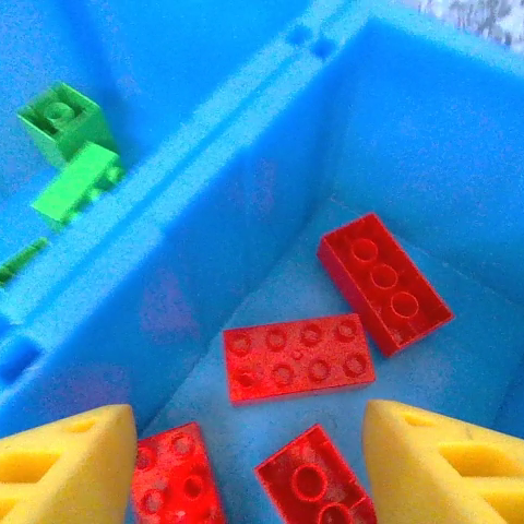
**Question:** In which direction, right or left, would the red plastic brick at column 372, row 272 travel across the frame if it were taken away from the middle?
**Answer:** right

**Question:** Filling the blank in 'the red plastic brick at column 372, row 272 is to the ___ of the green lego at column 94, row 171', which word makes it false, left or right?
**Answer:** left

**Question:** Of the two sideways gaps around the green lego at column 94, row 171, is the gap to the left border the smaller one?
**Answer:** yes

